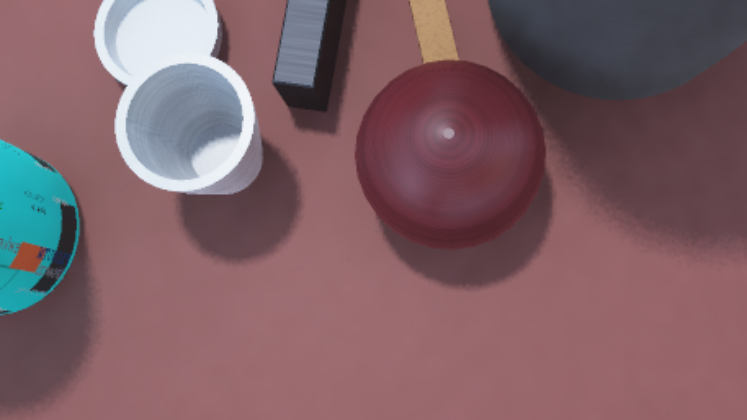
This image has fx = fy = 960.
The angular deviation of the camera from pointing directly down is 10 degrees.
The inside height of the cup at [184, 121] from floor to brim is 5.4 centimeters.
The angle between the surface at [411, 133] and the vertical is 67 degrees.
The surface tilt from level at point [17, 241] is 90 degrees.
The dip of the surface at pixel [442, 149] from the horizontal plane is 9 degrees.
